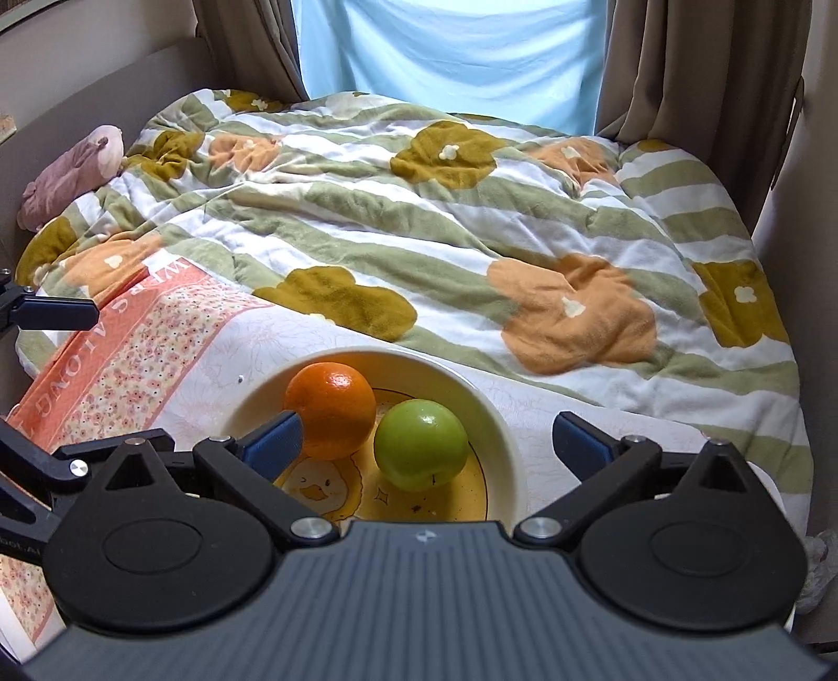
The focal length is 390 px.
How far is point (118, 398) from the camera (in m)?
0.278
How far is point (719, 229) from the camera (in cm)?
65.8
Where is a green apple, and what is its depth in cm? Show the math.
Pixel: (420, 445)
Edge pixels: (374, 457), (465, 430)
Apparent size = sqrt((465 - 374)^2 + (457 - 430)^2) = 95 px
Real size ≈ 5.5 cm
Depth = focal length * real size / apparent size = 390 * 5.5 / 95 = 22.6 cm
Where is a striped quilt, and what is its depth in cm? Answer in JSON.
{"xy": [595, 270], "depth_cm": 62.3}
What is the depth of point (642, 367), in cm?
50.3
